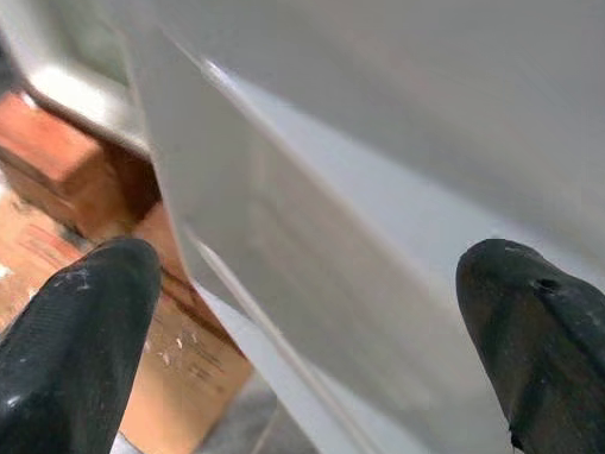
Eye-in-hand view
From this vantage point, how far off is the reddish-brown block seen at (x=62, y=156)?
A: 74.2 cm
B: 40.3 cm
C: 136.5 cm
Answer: A
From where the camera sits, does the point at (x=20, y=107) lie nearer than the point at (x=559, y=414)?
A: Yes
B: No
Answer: B
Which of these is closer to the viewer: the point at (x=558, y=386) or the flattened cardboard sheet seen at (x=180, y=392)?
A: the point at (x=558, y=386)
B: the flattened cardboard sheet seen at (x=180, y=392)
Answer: A
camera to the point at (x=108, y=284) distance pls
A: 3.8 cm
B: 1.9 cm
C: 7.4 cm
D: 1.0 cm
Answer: C
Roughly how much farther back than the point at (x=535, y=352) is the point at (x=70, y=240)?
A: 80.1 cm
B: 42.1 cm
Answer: A
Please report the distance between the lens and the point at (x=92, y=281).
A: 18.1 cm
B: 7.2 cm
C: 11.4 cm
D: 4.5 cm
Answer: B
